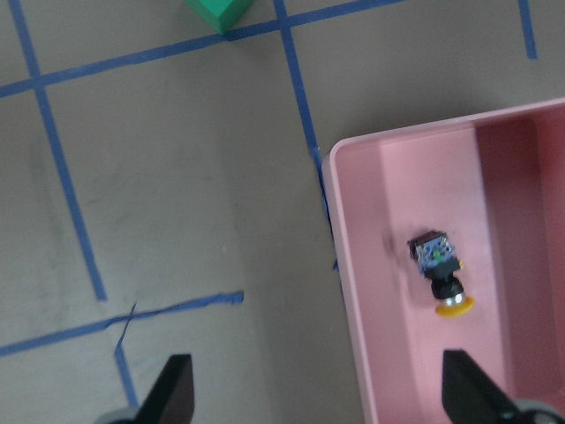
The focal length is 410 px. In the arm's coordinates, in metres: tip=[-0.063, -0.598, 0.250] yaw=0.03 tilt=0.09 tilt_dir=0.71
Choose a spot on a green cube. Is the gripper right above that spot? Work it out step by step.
Green cube: pixel (221, 13)
Where the gripper would land: (281, 260)
Gap right in the picture ≈ -0.049 m
Gap up in the picture ≈ 0.214 m
Picture right, in the arm's axes = (cos(yaw), sin(yaw)) = (cos(0.03), sin(0.03)) = (1.000, 0.030)
Picture up, in the arm's axes = (-sin(yaw), cos(yaw)) = (-0.030, 1.000)
Move = gap right × picture right + gap up × picture up = -0.049 × (1.000, 0.030) + 0.214 × (-0.030, 1.000) = (-0.055, 0.213) m
New position = tip + move = (-0.063, -0.598) + (-0.055, 0.213) = (-0.118, -0.385) m
Distance to move = √((-0.055)² + 0.213²) = 0.220 m
Lined up (within 0.02 m)? 0.220 ≥ 0.02, so no
